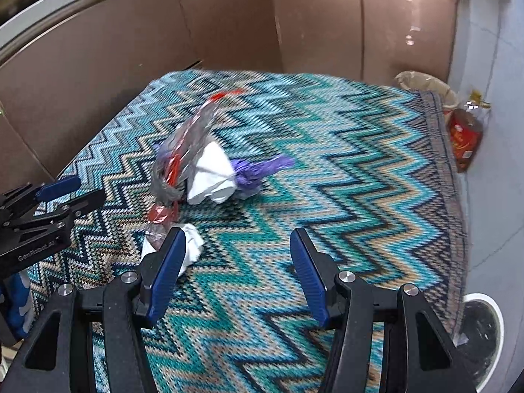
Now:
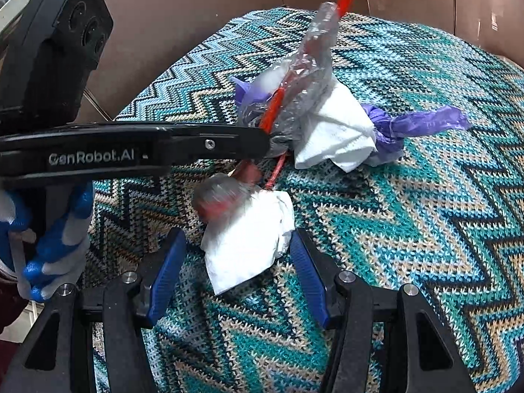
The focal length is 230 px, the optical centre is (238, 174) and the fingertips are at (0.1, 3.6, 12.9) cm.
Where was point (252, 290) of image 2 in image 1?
[175, 286]
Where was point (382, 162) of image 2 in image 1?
[248, 196]
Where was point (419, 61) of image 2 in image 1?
[295, 109]
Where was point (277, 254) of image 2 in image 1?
[189, 262]
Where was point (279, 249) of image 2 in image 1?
[191, 259]
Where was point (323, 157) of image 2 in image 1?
[204, 195]
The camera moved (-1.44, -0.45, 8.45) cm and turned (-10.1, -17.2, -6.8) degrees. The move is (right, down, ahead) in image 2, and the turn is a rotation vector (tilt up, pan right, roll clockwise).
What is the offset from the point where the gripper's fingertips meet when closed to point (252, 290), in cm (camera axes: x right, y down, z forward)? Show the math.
Match in image 1: (175, 286)
Lens distortion: too large to triangulate
Depth by eye ≈ 11.6 cm
Right of the camera ≈ 0.8 cm
Down from the camera ≈ 6.5 cm
From the fingertips = (right, down, depth) − fingertips = (0.8, 6.5, 11.6) − (0.1, 3.6, 12.9) = (0.7, 2.9, -1.3) cm
If I closed now, would that point be between the fingertips? no
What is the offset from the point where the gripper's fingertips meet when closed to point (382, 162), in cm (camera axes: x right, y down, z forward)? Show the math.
Match in image 1: (248, 196)
Lens distortion: too large to triangulate
Depth by eye ≈ 11.9 cm
Right of the camera ≈ 8.7 cm
Down from the camera ≈ -0.7 cm
From the fingertips = (right, down, depth) − fingertips = (8.7, -0.7, 11.9) − (0.1, 3.6, 12.9) = (8.6, -4.3, -1.0) cm
If I closed now, would that point be between the fingertips? no
